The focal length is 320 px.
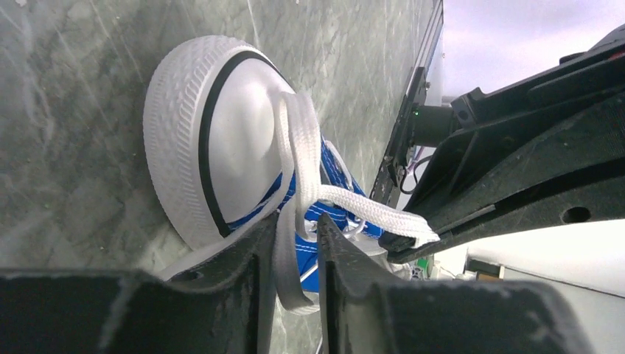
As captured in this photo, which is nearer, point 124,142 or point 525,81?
point 124,142

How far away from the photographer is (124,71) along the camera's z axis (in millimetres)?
115

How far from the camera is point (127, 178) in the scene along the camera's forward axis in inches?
4.83

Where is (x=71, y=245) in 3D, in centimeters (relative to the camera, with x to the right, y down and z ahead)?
(-8.3, 2.3, 10.8)

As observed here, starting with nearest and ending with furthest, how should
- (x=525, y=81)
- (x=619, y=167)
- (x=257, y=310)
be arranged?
(x=257, y=310)
(x=619, y=167)
(x=525, y=81)

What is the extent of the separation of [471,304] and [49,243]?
124mm

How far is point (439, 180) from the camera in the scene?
17.2cm

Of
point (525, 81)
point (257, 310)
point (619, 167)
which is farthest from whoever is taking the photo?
point (525, 81)

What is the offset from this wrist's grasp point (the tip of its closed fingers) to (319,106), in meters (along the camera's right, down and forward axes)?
(0.012, -0.074, 0.099)

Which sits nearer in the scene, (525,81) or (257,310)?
(257,310)

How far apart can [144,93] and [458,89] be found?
789 mm

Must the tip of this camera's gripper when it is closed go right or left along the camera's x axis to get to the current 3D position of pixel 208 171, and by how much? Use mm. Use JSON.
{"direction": "left", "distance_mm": 30}

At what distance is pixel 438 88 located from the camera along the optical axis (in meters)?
0.729

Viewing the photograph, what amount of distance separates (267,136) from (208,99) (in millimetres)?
29

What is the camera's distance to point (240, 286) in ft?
0.249

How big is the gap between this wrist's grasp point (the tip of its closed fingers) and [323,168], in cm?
2.6

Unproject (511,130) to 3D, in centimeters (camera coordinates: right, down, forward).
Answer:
(9.7, -2.3, 15.2)

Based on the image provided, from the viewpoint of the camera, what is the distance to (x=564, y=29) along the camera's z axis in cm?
56.9

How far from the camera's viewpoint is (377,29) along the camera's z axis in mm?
332

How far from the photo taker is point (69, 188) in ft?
0.346

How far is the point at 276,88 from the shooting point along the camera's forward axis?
13.0cm

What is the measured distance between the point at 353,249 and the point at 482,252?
104.40 inches

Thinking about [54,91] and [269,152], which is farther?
[269,152]

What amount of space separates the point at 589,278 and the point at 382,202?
8.357 ft

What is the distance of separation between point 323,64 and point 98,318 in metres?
0.237

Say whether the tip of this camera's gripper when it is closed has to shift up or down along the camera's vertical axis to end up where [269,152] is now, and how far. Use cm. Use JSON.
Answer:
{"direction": "up", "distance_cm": 2.8}

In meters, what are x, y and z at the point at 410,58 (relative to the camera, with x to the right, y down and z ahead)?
(0.146, -0.178, 0.469)
